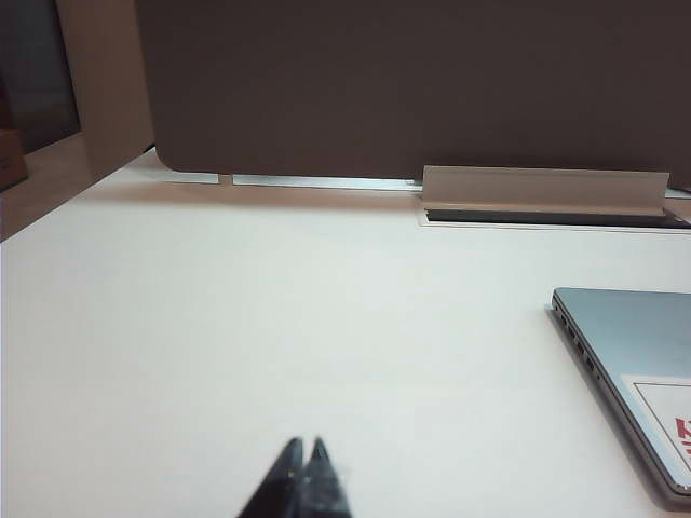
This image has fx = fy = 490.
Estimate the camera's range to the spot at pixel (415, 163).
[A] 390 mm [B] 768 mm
B
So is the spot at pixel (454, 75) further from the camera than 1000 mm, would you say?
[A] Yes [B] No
B
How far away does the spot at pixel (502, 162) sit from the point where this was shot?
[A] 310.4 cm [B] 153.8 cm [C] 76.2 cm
C
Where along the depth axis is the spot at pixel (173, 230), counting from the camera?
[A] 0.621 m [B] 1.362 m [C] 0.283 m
A
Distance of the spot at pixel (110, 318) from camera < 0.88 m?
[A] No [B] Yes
B
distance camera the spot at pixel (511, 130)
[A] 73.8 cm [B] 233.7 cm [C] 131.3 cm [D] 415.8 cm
A
